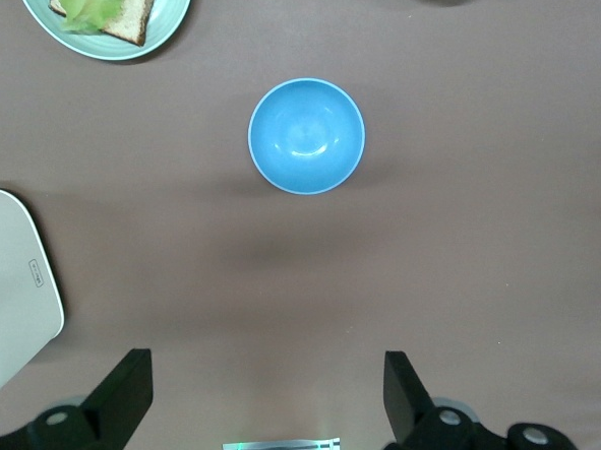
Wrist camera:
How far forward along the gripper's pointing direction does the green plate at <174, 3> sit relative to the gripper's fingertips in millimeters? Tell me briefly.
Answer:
309 millimetres along the approach axis.
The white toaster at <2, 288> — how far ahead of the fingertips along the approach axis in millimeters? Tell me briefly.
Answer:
Approx. 276 millimetres.
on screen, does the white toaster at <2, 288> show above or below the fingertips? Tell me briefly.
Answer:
In the image, the white toaster at <2, 288> is above the fingertips.
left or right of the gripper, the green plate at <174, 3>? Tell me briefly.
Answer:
Left for the green plate at <174, 3>.
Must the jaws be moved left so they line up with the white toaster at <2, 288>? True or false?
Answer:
True
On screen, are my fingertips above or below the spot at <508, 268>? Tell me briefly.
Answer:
The fingertips appear below the spot at <508, 268> in the image.
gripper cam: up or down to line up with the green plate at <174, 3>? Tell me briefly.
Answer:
Up, in the image.
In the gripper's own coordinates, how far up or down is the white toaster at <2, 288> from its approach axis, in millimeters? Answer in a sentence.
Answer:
Move the gripper 52 millimetres down.
